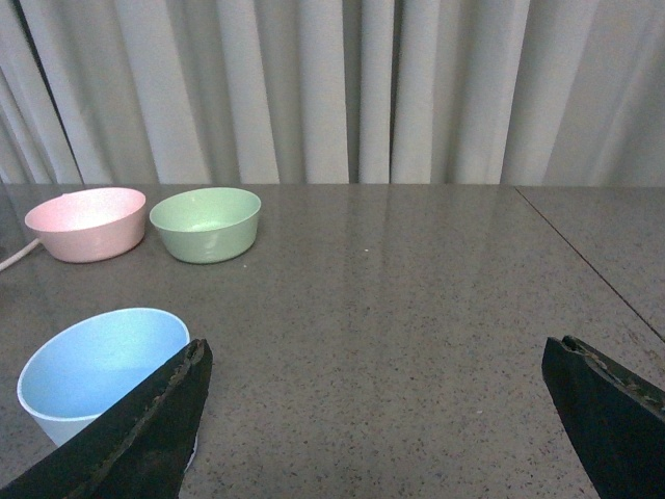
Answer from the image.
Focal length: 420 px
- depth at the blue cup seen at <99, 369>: 24.3 centimetres
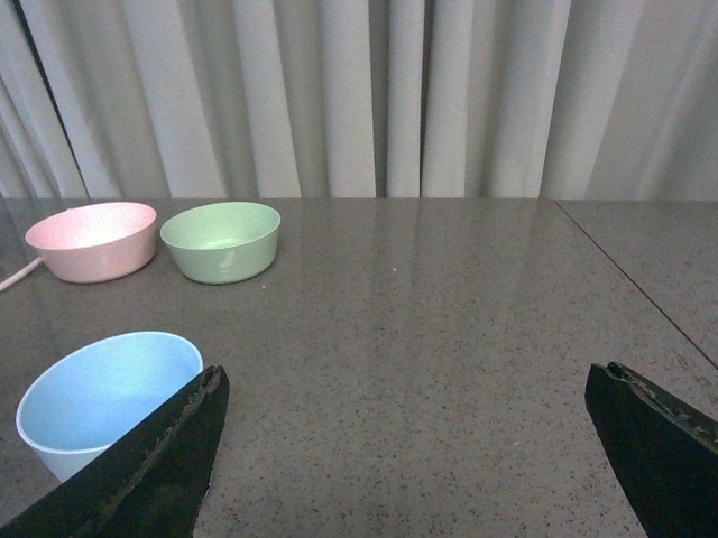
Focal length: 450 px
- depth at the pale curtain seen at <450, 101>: 57.7 centimetres
